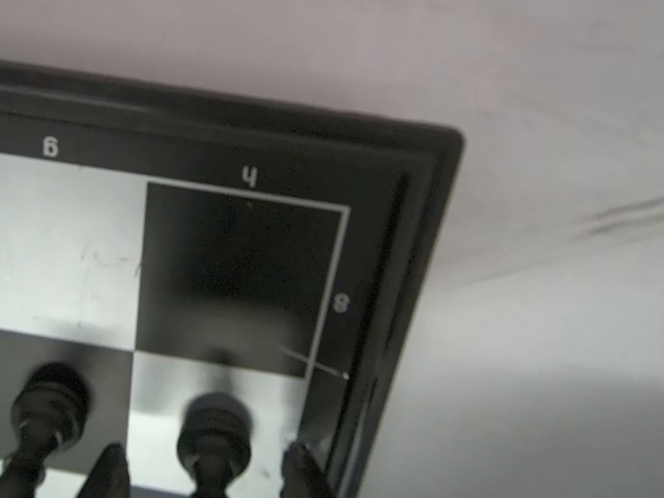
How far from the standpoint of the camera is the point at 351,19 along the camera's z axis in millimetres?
94

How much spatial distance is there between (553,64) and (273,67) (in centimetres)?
5.3

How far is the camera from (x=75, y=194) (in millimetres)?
80

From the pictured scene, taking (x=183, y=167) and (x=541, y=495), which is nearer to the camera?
(x=183, y=167)

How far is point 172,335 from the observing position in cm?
9.5

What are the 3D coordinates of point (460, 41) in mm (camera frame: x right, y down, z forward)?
(23, -38, 100)

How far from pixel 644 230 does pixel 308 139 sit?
0.079 metres

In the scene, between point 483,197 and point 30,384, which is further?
point 483,197

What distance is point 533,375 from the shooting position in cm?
13.7

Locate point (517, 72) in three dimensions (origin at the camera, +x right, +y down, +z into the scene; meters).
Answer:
(0.034, -0.033, 0.104)

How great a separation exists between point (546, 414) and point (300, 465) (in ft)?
0.254

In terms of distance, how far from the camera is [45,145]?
7.5 cm

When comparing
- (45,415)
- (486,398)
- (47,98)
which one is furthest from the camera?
(486,398)

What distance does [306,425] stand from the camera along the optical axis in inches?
4.30

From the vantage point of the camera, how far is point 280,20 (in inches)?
3.62

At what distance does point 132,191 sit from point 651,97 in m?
0.101

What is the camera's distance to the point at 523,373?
13.7 cm

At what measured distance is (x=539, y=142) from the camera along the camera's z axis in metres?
0.111

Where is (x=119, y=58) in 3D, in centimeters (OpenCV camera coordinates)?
(-4.3, -3.6, 8.9)

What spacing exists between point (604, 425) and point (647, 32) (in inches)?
3.44

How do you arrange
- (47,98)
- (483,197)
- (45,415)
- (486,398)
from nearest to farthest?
(47,98), (45,415), (483,197), (486,398)

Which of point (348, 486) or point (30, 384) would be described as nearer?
point (30, 384)

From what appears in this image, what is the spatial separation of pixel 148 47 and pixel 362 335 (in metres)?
0.068
